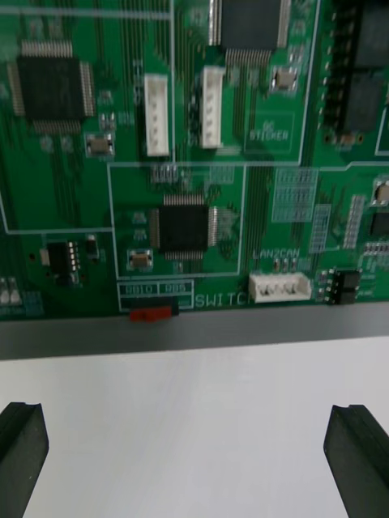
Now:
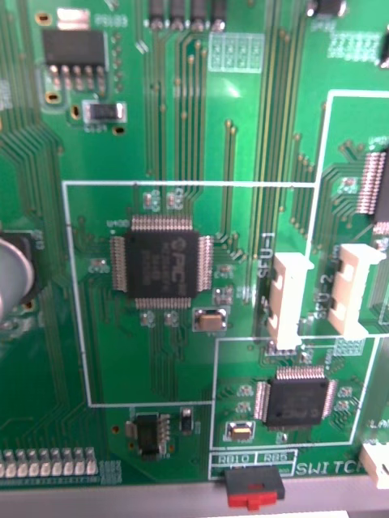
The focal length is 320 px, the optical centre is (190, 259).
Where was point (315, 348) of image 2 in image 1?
[193, 175]
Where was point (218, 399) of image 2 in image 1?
[117, 226]
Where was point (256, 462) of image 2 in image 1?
[159, 293]
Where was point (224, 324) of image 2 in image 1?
[112, 149]
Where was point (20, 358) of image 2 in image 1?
out of view
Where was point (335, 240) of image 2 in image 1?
[194, 70]
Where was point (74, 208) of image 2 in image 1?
out of view
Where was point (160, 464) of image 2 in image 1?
[76, 295]
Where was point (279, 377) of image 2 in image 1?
[165, 203]
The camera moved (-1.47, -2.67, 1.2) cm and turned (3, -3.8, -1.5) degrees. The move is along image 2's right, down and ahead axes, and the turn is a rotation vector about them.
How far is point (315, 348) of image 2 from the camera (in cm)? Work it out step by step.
Match in image 1: (193, 175)
Lens distortion: small
Without the rotation = (193, 175) rotated by (-3, 3.8, 1.5) degrees = (216, 193)
Disparity in y = 193 - 348 = -155 px
Pixels from centre = 193 - 259 = -66 px
Depth = (focal length * move down - pixels from centre * move ahead) / disparity = (320 * (-2.67) - (-66) * 1.2) / (-155) = (-854.4 - (-79.2)) / (-155) = -775.2 / (-155) = 5.0 cm
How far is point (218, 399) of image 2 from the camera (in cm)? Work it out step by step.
Match in image 1: (117, 226)
Lens distortion: small
Without the rotation = (117, 226) rotated by (-3, 3.8, 1.5) degrees = (140, 242)
Disparity in y = 242 - 399 = -157 px
Pixels from centre = 242 - 259 = -17 px
Depth = (focal length * move down - pixels from centre * move ahead) / disparity = (320 * (-2.67) - (-17) * 1.2) / (-157) = (-854.4 - (-20.4)) / (-157) = -834 / (-157) = 5.3 cm
